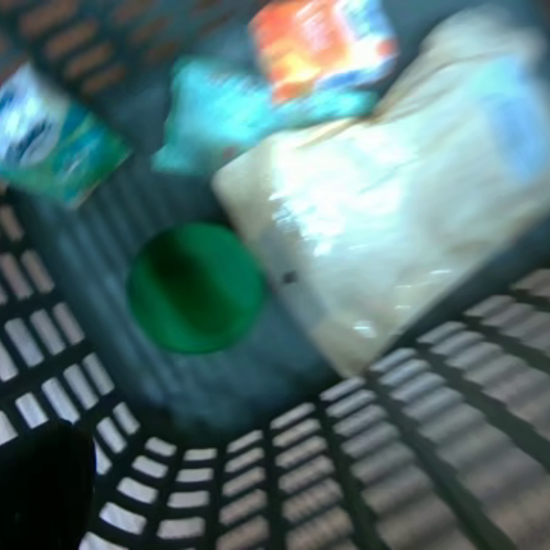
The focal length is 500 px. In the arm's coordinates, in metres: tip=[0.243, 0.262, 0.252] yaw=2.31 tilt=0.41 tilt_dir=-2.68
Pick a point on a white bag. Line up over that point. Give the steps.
White bag: pixel (376, 203)
Going straight down, the gripper lands at: (279, 305)
Offset right in the image ≈ 0.056 m
Offset up in the image ≈ 0.064 m
Image right, in the arm's axes = (cos(yaw), sin(yaw)) = (cos(2.31), sin(2.31)) = (-0.674, 0.739)
Image up, in the arm's axes = (-sin(yaw), cos(yaw)) = (-0.739, -0.674)
Move = offset right × image right + offset up × image up = 0.056 × (-0.674, 0.739) + 0.064 × (-0.739, -0.674) = (-0.085, -0.002) m
Goal = tip + move = (0.243, 0.262) + (-0.085, -0.002) = (0.158, 0.260) m
Length of the move = √((-0.085)² + (-0.002)²) = 0.085 m
Lined up before the move (within 0.02 m)? 0.085 ≥ 0.02, so no
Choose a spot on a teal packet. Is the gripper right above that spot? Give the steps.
Teal packet: pixel (34, 142)
Going straight down, the gripper lands at: (279, 305)
Offset right in the image ≈ -0.125 m
Offset up in the image ≈ 0.090 m
Image right, in the arm's axes = (cos(yaw), sin(yaw)) = (cos(2.31), sin(2.31)) = (-0.674, 0.739)
Image up, in the arm's axes = (-sin(yaw), cos(yaw)) = (-0.739, -0.674)
Move = offset right × image right + offset up × image up = -0.125 × (-0.674, 0.739) + 0.090 × (-0.739, -0.674) = (0.018, -0.153) m
Goal = tip + move = (0.243, 0.262) + (0.018, -0.153) = (0.261, 0.109) m
Length of the move = √(0.018² + (-0.153)²) = 0.154 m
Lined up (within 0.02 m)? 0.154 ≥ 0.02, so no
